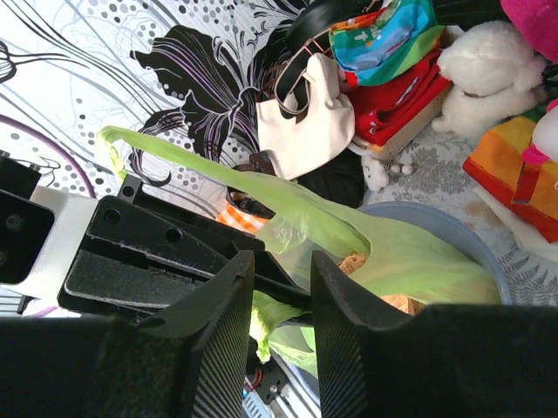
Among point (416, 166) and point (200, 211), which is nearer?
point (416, 166)

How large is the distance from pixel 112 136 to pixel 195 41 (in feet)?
1.996

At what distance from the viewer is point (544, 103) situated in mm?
584

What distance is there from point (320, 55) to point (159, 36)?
32.4cm

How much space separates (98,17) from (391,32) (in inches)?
21.43

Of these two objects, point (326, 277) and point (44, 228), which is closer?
point (326, 277)

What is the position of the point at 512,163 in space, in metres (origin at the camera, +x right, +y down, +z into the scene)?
(0.381, -0.083, 0.550)

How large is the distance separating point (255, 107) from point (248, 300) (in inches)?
32.08

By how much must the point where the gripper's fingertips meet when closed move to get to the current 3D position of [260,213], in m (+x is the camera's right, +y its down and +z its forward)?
(-0.049, -0.019, 0.681)

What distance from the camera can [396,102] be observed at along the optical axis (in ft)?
2.130

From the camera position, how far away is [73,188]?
2.293 feet

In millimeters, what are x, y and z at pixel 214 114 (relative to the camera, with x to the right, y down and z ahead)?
(-158, -240, 818)

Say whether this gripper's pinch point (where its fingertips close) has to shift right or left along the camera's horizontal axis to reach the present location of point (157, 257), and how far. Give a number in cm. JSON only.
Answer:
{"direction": "left", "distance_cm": 5.7}

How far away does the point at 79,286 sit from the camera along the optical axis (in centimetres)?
14.8

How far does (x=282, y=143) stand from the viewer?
828mm

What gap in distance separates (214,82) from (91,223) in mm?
704

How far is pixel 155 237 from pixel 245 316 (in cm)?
7.0

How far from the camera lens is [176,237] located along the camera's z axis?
0.163 meters

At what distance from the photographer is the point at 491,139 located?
0.581 metres

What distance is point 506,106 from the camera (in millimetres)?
568

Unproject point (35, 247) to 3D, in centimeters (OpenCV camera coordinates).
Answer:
(-11.3, 1.6, 15.5)

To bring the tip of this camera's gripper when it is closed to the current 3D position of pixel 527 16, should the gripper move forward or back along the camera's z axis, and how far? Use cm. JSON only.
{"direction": "forward", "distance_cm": 21.6}

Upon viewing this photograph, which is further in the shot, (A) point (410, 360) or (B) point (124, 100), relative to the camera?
(B) point (124, 100)

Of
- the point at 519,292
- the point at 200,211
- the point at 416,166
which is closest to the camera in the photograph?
the point at 519,292

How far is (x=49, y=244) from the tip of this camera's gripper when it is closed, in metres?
0.109

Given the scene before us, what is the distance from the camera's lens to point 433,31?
0.655 m

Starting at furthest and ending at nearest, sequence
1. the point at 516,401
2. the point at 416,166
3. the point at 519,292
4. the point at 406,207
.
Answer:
the point at 416,166 > the point at 519,292 > the point at 406,207 > the point at 516,401
